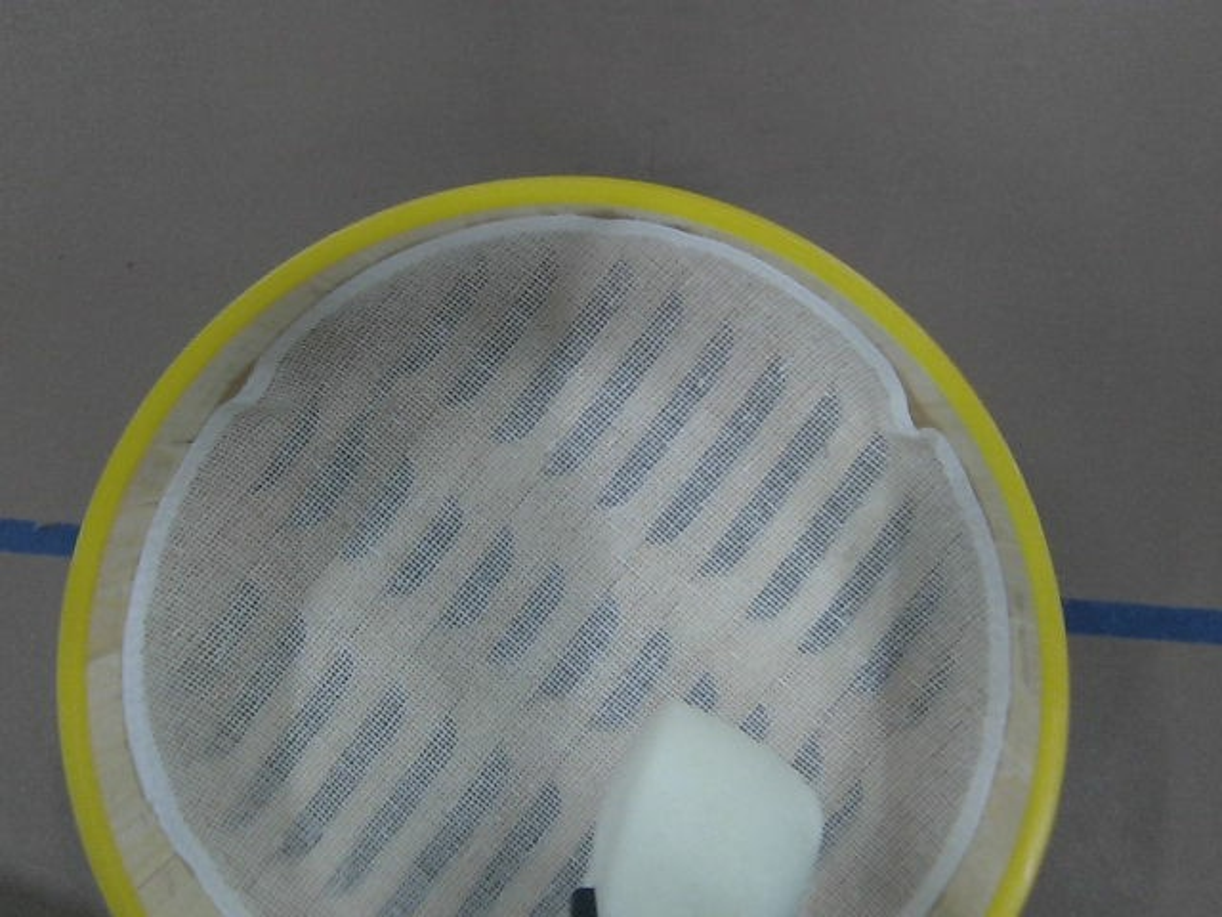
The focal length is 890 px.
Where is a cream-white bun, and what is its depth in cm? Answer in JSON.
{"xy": [707, 822], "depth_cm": 16.3}
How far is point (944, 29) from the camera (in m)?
0.25
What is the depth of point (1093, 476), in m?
0.25
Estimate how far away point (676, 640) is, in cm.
23.0
